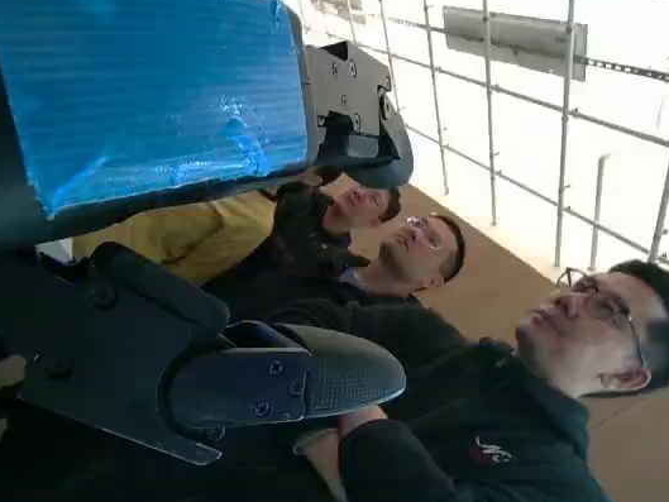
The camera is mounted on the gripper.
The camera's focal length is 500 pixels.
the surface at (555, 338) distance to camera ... 0.728 m
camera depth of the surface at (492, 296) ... 2.423 m
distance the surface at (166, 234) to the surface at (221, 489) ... 0.753 m
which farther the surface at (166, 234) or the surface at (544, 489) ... The surface at (166, 234)
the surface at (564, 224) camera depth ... 3.307 m
